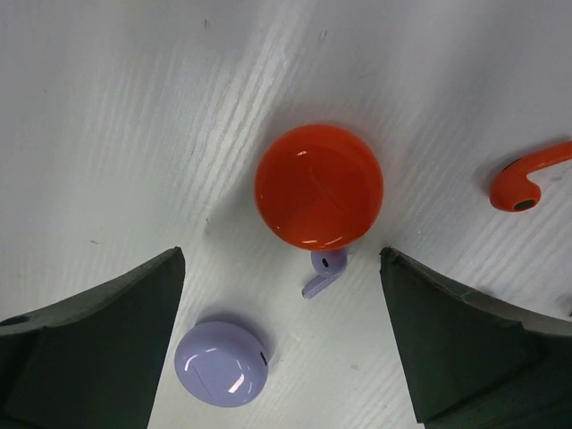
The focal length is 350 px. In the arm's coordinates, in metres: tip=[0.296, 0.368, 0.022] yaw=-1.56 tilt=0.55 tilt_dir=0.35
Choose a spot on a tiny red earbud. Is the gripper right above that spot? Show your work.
Tiny red earbud: at (513, 192)
Where the gripper would land: (285, 246)
Error right in the picture: about 0.082 m
Error up in the picture: about 0.034 m
Picture right, in the arm's axes = (cos(yaw), sin(yaw)) = (cos(-1.56), sin(-1.56)) = (0.011, -1.000)
Picture up, in the arm's axes = (-sin(yaw), cos(yaw)) = (1.000, 0.011)
Move = error right * picture right + error up * picture up = 0.082 * (0.011, -1.000) + 0.034 * (1.000, 0.011) = (0.035, -0.082) m
New position = tip + move = (0.296, 0.368) + (0.035, -0.082) = (0.331, 0.286) m
Distance to move = sqrt(0.035^2 + (-0.082)^2) = 0.089 m
Lined up (within 0.02 m)? 0.089 >= 0.02, so no
